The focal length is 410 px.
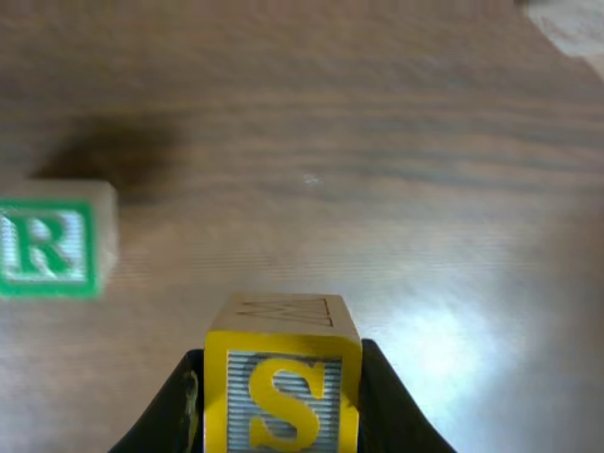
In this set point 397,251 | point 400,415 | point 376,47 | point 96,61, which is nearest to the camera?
point 400,415

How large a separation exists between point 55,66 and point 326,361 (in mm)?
125

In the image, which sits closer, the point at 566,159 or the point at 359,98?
the point at 359,98

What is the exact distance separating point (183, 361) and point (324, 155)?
0.098 meters

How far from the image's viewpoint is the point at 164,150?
143 millimetres

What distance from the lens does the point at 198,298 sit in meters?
0.161

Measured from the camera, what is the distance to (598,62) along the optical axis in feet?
0.561

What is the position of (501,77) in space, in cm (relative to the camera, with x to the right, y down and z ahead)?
(7.9, -5.9, 16.7)

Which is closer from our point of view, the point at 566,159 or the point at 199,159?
the point at 199,159

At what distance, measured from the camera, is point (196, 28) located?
0.443 ft

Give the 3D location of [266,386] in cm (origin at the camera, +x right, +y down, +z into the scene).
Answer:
(-0.7, 3.3, 8.3)

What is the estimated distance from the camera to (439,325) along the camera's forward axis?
0.636 ft

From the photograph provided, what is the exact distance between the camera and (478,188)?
178 mm

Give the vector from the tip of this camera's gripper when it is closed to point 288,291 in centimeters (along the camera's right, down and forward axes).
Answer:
(0.2, -0.7, 7.5)

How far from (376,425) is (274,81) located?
11.5 cm

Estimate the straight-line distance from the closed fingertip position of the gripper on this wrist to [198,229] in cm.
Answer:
7.4

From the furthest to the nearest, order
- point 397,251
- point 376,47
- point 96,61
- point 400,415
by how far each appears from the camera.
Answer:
point 397,251, point 376,47, point 96,61, point 400,415

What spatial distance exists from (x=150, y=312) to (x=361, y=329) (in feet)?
0.299

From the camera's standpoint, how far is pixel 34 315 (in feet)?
0.482

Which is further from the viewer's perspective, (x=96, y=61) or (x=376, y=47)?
(x=376, y=47)

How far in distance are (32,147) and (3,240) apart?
38mm

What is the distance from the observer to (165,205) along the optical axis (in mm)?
148

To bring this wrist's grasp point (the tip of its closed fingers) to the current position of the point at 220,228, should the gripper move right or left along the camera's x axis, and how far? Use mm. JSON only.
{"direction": "left", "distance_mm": 23}

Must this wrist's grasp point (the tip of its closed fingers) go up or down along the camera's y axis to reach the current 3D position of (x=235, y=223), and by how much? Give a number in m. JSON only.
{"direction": "up", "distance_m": 0.035}

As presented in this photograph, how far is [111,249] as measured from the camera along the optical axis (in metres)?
0.138

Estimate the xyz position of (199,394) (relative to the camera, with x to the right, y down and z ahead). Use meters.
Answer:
(-0.021, 0.035, 0.084)

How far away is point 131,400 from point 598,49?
22.9 centimetres
